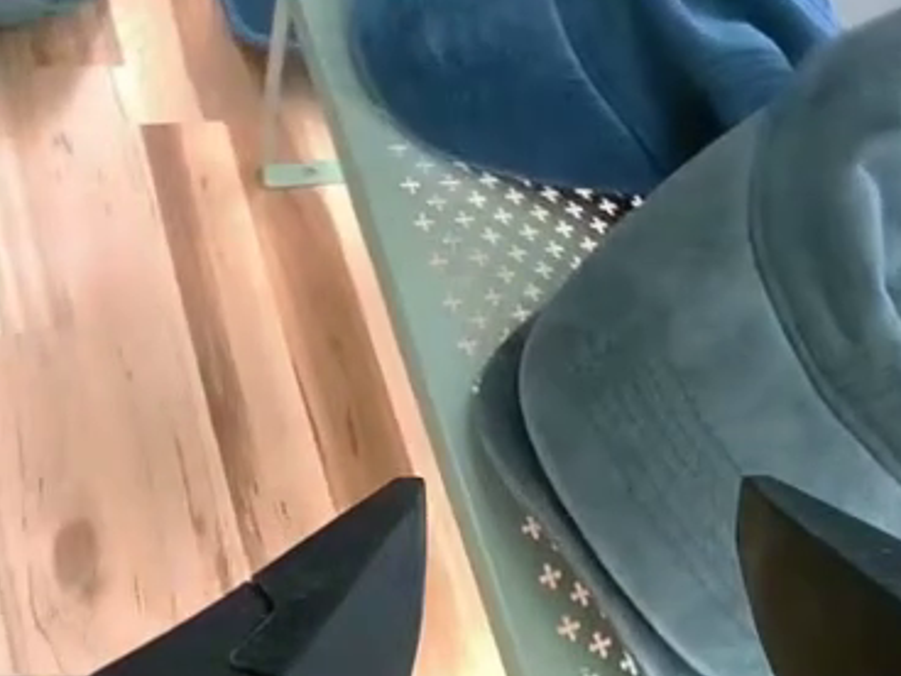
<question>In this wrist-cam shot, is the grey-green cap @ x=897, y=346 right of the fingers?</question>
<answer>Yes.</answer>
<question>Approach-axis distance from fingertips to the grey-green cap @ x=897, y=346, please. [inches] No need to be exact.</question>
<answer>That'd be 3 inches.</answer>
